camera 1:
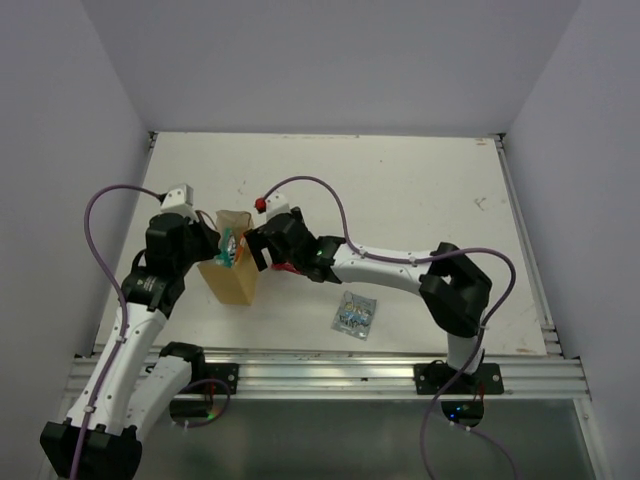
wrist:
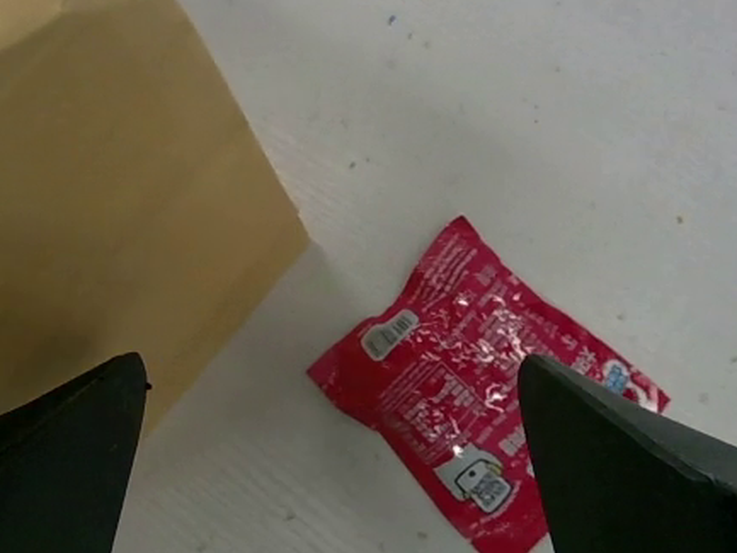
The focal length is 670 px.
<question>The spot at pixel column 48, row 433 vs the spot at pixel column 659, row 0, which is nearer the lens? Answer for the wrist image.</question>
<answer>the spot at pixel column 48, row 433</answer>
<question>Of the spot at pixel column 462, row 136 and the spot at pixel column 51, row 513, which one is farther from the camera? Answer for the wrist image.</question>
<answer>the spot at pixel column 462, row 136</answer>
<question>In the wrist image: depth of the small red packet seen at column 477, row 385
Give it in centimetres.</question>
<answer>roughly 24.8 cm</answer>
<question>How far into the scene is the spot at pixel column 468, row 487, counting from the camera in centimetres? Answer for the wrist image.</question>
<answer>roughly 24.6 cm</answer>
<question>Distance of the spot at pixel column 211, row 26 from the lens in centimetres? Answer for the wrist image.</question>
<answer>roughly 27.9 cm</answer>
